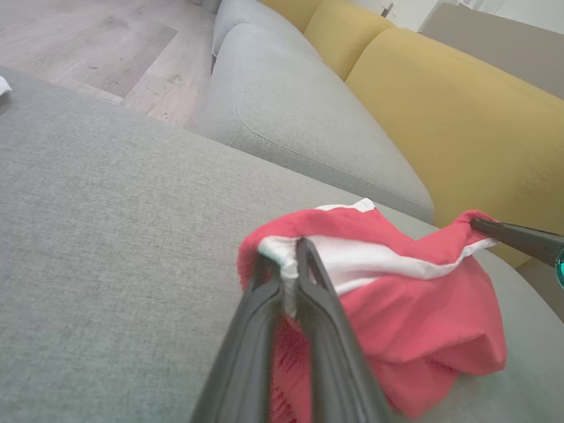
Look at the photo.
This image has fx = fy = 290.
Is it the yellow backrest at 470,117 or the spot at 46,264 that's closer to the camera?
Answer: The spot at 46,264.
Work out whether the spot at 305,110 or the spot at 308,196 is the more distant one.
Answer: The spot at 305,110.
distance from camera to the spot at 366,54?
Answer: Approximately 1.402m.
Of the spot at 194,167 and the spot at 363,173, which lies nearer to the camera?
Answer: The spot at 194,167.
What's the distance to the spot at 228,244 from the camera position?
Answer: Approximately 0.208m.
